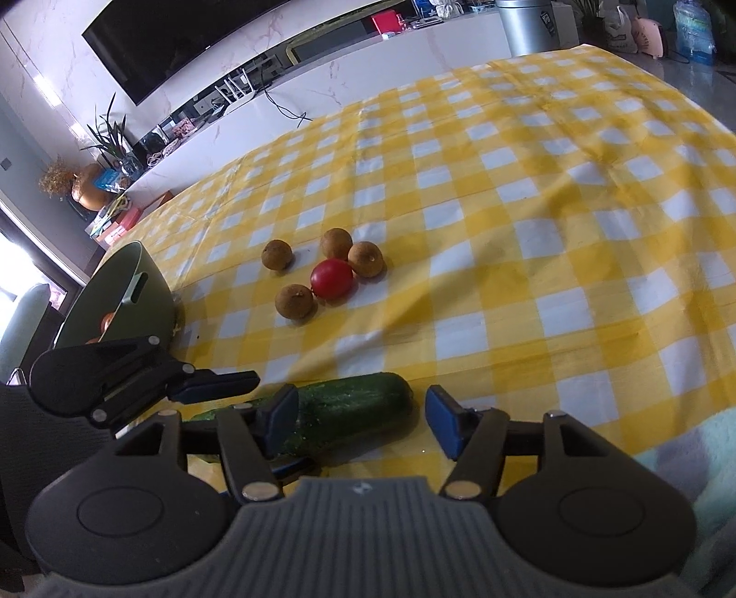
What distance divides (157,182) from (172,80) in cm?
65.8

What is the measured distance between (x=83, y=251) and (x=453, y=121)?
3.019m

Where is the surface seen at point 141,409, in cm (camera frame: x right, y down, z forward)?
(-11.1, 5.0, 14.3)

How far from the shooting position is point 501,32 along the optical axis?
1.129 m

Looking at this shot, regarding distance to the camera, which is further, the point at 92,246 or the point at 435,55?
the point at 92,246

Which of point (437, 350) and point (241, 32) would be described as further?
point (241, 32)

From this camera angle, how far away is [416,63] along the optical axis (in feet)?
4.301

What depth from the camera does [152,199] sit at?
1.867 metres

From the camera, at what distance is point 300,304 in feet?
0.803

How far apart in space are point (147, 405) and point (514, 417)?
7.38 inches

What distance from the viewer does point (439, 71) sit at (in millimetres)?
1339

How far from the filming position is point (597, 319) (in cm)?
16.0

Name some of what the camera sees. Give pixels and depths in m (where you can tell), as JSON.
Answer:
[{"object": "green basket", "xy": [123, 285]}, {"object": "cucumber", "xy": [359, 405], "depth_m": 0.163}, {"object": "red cherry tomato", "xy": [331, 278], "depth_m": 0.242}]

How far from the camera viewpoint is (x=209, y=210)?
0.469 metres

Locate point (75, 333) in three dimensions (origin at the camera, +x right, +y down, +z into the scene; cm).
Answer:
(-36.6, 3.0, 32.7)

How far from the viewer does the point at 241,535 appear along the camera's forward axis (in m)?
0.044

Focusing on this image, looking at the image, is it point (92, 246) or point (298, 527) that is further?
point (92, 246)

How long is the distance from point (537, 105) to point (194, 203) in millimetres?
538
